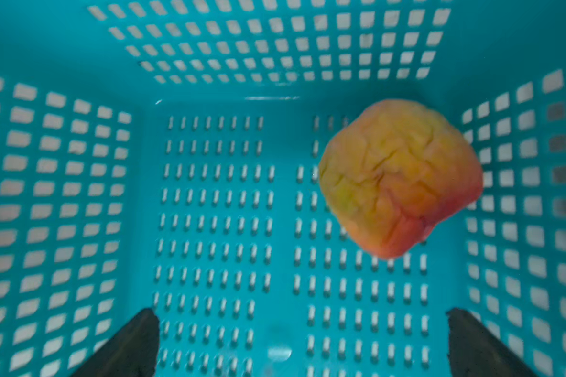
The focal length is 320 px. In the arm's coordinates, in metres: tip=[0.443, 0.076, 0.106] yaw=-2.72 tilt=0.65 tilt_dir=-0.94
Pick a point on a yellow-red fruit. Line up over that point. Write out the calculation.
Yellow-red fruit: pixel (401, 172)
Where the gripper would land: (325, 267)
Gap right in the picture ≈ 0.036 m
Gap up in the picture ≈ 0.046 m
Picture right, in the arm's axes = (cos(yaw), sin(yaw)) = (cos(-2.72), sin(-2.72)) = (-0.912, -0.409)
Picture up, in the arm's axes = (-sin(yaw), cos(yaw)) = (0.409, -0.912)
Move = gap right · picture right + gap up · picture up = 0.036 · (-0.912, -0.409) + 0.046 · (0.409, -0.912) = (-0.014, -0.057) m
Goal = tip + move = (0.443, 0.076) + (-0.014, -0.057) = (0.429, 0.019) m
Length of the move = √((-0.014)² + (-0.057)²) = 0.059 m
Lined up before the move (within 0.02 m)? 0.059 ≥ 0.02, so no
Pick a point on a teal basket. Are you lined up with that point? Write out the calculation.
Teal basket: pixel (149, 54)
Where the gripper would land: (325, 267)
Gap right in the picture ≈ -0.095 m
Gap up in the picture ≈ 0.111 m
Picture right, in the arm's axes = (cos(yaw), sin(yaw)) = (cos(-2.72), sin(-2.72)) = (-0.912, -0.409)
Picture up, in the arm's axes = (-sin(yaw), cos(yaw)) = (0.409, -0.912)
Move = gap right · picture right + gap up · picture up = -0.095 · (-0.912, -0.409) + 0.111 · (0.409, -0.912) = (0.132, -0.062) m
Goal = tip + move = (0.443, 0.076) + (0.132, -0.062) = (0.575, 0.014) m
Length of the move = √(0.132² + (-0.062)²) = 0.146 m
Lined up (within 0.02 m)? 0.146 ≥ 0.02, so no
